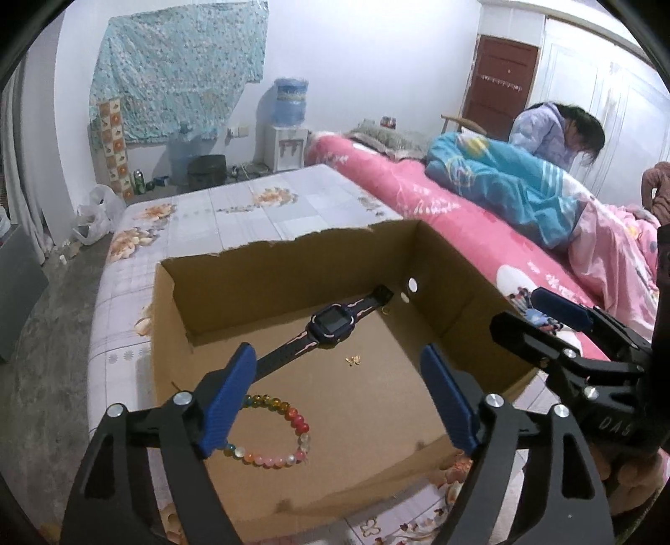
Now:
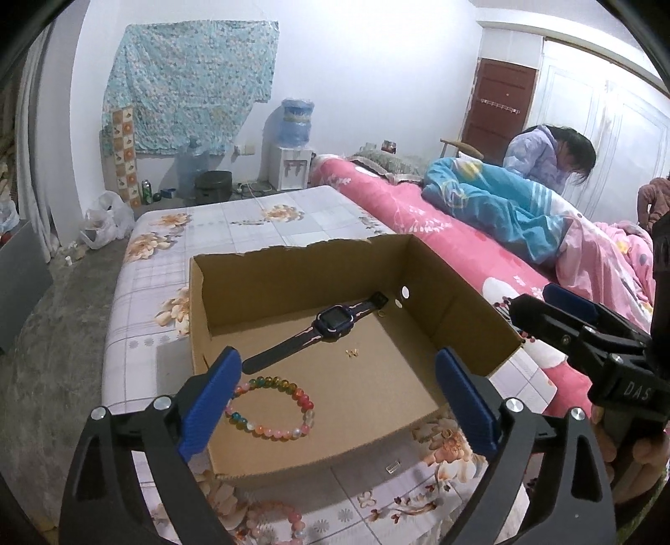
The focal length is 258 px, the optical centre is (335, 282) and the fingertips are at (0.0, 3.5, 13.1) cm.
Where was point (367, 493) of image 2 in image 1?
[371, 521]
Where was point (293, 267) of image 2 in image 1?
[281, 263]
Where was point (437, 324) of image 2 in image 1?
[449, 322]
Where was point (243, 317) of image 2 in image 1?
[227, 322]
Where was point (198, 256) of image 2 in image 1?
[166, 260]
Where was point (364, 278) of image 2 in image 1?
[365, 270]
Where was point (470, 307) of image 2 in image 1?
[484, 300]
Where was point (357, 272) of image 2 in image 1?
[357, 265]
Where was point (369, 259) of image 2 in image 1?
[370, 249]
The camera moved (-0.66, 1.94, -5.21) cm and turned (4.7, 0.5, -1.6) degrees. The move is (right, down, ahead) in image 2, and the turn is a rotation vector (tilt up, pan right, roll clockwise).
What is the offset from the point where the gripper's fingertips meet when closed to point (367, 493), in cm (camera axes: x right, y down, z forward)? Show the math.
Match in image 1: (371, 521)
Lens distortion: too large to triangulate
Depth by eye ≈ 18.7 cm
Right of the camera ≈ 3.1 cm
Down from the camera ≈ 20.4 cm
Offset = (right, down, depth) - fingertips = (3.1, 20.4, 18.7) - (0.0, 3.5, 13.1) = (3.1, 16.9, 5.6) cm
Between the fingers? no
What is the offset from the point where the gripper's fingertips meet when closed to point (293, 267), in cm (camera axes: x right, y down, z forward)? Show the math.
Match in image 1: (281, 263)
Lens distortion: small
With the camera's turn undone = (281, 263) rotated by (-4.7, -0.5, 1.6) degrees = (279, 283)
Parallax in y = 283 - 267 = 16 px
Pixels from centre = 283 - 282 = 1 px
Depth = (focal length · move down - pixels from centre · move ahead) / parallax = (258 · 1.94 - 1 · (-5.21)) / 16 = (500.52 - (-5.21)) / 16 = 505.73 / 16 = 31.6 cm
Right of the camera = (x - centre x) · depth / focal length = (293 - 335) · 31.6 / 258 = -5.1 cm
Down from the camera = (y - centre y) · depth / focal length = (267 - 282) · 31.6 / 258 = -1.8 cm
Offset = (right, down, depth) - fingertips = (-5.1, -1.8, 31.6) - (0.0, 3.5, 13.1) = (-5.1, -5.3, 18.5) cm
Between the fingers? no
